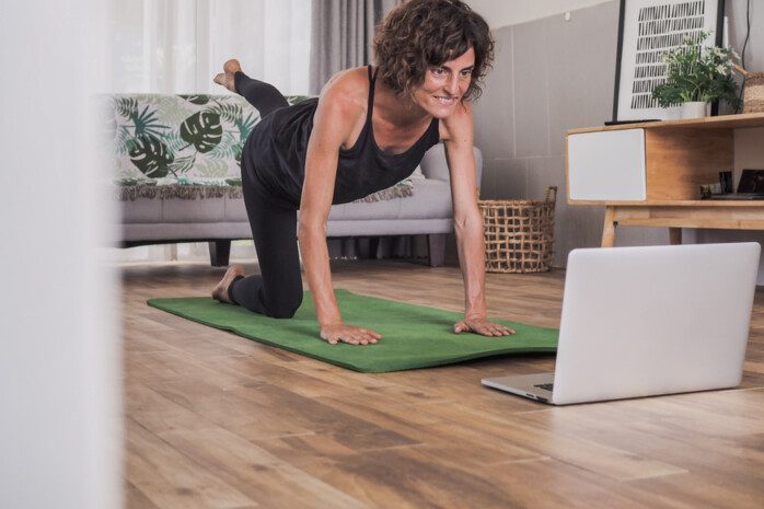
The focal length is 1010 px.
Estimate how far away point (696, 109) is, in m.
3.59
